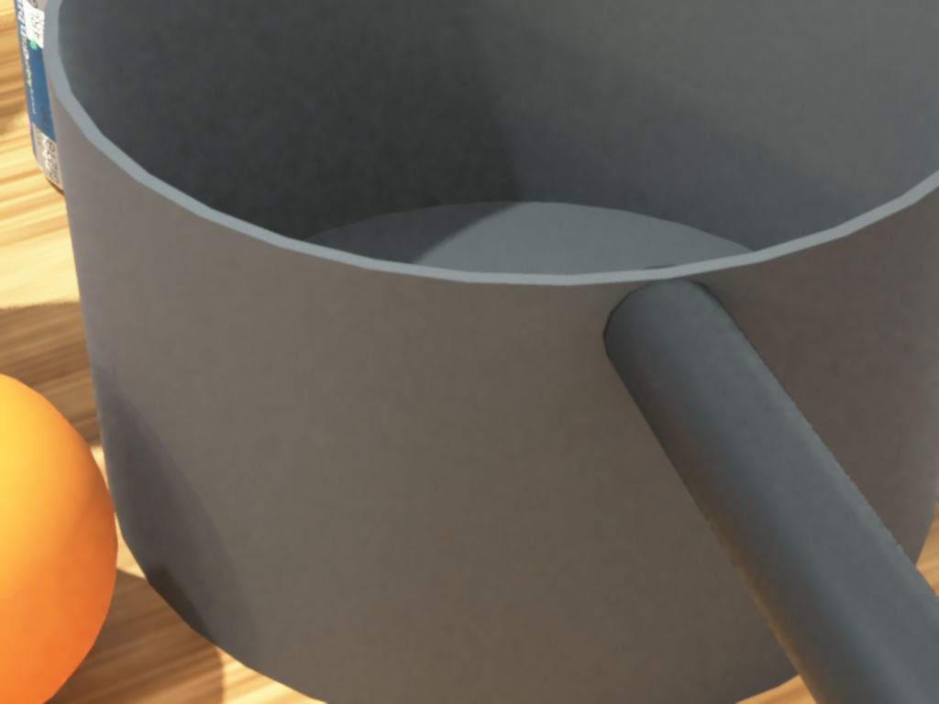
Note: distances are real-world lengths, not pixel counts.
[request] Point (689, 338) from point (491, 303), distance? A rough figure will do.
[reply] They're about 4 centimetres apart.
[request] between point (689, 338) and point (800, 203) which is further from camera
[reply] Point (800, 203) is the farther one.
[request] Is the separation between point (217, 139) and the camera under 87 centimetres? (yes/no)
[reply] Yes.
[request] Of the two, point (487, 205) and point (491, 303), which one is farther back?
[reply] Point (487, 205) is the more distant one.
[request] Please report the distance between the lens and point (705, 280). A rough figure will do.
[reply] About 40 centimetres.
